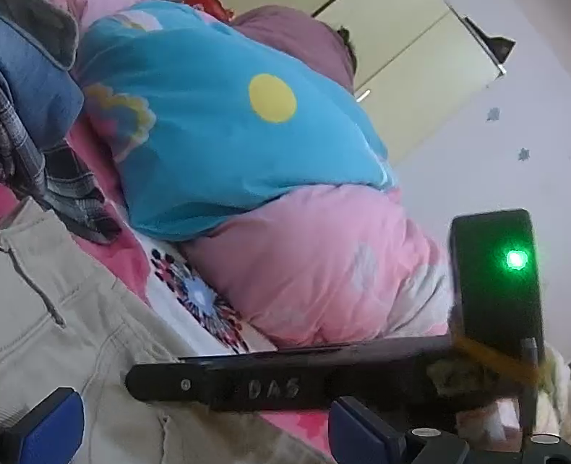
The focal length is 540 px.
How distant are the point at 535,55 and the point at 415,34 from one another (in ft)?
3.009

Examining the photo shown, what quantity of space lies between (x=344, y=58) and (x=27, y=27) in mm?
1219

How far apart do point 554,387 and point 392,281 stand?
36.0 cm

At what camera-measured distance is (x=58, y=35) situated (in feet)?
0.950

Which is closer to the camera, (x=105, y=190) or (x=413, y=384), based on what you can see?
(x=413, y=384)

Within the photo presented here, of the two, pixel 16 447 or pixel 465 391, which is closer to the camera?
pixel 16 447

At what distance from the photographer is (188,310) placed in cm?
44.8

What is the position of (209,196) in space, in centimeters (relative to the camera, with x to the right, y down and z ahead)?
(-6.9, -3.3, 49.7)

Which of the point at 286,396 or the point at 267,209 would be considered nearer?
the point at 286,396

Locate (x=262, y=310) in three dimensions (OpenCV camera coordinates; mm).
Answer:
(-23, 77, 533)

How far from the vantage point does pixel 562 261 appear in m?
2.757

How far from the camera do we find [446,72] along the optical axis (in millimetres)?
2241

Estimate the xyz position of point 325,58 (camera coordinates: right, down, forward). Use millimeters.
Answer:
(107, -427, 1293)

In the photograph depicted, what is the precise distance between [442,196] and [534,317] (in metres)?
2.611

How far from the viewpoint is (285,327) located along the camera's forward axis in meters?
0.548

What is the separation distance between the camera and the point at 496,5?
259.5cm

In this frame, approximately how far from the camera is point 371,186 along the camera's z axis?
657mm

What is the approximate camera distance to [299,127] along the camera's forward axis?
0.572 metres

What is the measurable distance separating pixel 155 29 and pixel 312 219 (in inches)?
11.05

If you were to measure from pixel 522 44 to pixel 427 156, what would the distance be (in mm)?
857

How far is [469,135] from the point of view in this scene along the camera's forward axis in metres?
2.679

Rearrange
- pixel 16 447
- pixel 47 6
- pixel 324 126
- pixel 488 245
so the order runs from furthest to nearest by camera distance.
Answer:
pixel 324 126 > pixel 47 6 > pixel 488 245 > pixel 16 447

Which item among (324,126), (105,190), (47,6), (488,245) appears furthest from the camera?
(324,126)
